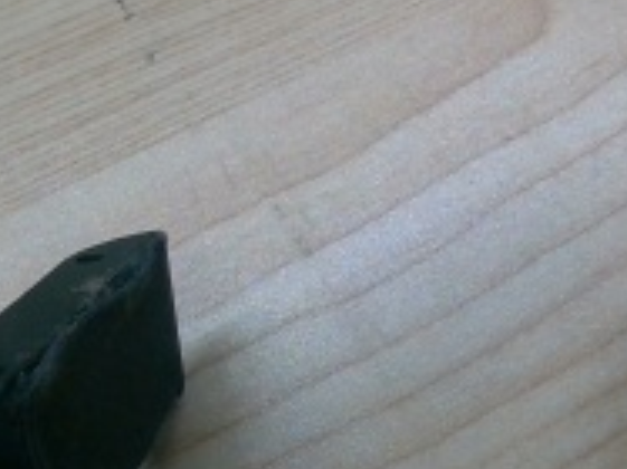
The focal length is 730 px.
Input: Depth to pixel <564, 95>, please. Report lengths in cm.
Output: 12.0
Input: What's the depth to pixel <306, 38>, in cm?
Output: 13.2
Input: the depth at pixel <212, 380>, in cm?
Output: 10.3
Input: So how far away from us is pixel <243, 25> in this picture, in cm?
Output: 13.4
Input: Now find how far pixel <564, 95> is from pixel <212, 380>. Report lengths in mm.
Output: 73
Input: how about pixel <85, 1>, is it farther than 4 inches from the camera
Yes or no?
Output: Yes
